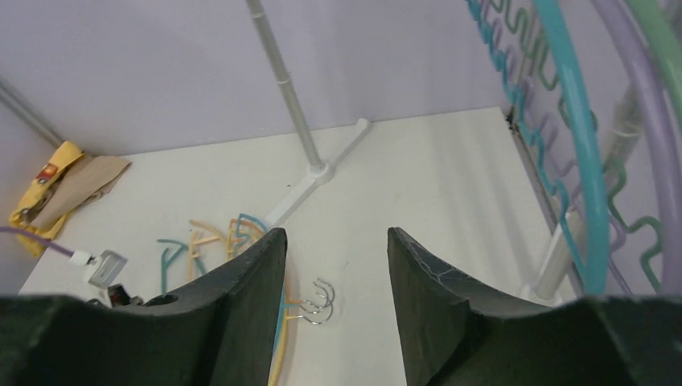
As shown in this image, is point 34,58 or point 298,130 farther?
point 34,58

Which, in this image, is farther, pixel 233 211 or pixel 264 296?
pixel 233 211

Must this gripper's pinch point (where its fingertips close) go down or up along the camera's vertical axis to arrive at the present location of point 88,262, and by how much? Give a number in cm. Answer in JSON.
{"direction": "down", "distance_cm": 7.0}

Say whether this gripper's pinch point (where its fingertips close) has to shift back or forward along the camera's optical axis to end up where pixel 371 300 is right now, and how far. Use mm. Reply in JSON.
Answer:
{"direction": "forward", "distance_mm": 446}

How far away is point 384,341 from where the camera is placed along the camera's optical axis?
0.551 m

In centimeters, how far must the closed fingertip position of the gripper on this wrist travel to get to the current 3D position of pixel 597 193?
16.2

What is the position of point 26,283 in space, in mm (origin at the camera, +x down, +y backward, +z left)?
(200, -774, 703)

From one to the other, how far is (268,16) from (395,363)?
675 mm

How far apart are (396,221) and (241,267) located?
60.2 cm

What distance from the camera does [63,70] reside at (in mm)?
798

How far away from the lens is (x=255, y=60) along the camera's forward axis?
766 mm

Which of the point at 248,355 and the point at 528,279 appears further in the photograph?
the point at 528,279

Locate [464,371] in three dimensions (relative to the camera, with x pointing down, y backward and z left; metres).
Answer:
(0.033, -0.064, -0.023)

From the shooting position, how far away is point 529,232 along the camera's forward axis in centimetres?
61.5

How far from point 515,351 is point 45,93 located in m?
1.128

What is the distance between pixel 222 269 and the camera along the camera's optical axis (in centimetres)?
9.5

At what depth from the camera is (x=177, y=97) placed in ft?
2.777

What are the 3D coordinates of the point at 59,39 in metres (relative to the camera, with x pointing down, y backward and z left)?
(-0.334, -0.741, 0.602)

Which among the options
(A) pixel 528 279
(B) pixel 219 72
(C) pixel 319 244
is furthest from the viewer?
(B) pixel 219 72

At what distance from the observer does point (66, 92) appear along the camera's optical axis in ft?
2.768

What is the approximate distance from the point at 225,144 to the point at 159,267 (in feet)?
1.203

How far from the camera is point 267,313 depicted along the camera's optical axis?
0.110 m

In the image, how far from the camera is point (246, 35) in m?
0.723

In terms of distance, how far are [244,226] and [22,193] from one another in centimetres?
61.4

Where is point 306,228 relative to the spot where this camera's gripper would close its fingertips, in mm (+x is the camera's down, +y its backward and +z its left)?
(54, -566, 67)

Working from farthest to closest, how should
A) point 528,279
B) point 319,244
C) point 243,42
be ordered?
point 243,42 > point 319,244 > point 528,279

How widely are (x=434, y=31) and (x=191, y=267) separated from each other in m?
0.691
